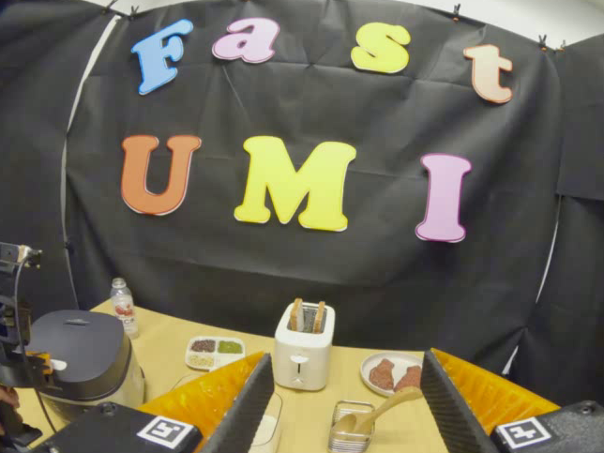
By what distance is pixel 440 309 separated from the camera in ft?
2.889

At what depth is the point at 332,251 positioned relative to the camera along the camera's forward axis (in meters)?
0.918

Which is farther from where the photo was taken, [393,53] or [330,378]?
[393,53]

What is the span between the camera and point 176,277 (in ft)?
3.107

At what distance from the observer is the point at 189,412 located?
8.4 centimetres

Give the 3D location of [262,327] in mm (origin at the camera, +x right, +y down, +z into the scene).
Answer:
(-140, 377, 946)

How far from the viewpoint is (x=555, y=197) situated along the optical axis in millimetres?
790

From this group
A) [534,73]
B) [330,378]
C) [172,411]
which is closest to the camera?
[172,411]

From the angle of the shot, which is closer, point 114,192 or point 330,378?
point 330,378

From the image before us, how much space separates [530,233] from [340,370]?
801 millimetres

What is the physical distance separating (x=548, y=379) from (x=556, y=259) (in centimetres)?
48.6

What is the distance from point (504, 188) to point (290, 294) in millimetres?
809

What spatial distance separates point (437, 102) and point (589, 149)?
1.885 feet

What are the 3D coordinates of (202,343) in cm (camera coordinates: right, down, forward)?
(-28.5, 35.7, 74.3)

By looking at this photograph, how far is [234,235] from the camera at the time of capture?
0.945 meters

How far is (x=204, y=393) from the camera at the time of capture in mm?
99

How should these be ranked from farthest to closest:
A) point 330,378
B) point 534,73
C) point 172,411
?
point 534,73
point 330,378
point 172,411

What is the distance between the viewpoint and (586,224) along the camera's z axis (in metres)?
0.642

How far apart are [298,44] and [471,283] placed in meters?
1.102

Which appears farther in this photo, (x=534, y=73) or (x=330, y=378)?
(x=534, y=73)

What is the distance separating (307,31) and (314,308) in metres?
1.037

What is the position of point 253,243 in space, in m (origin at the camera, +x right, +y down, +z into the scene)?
(-0.153, 0.059, 0.942)

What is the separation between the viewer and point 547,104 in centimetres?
77.1
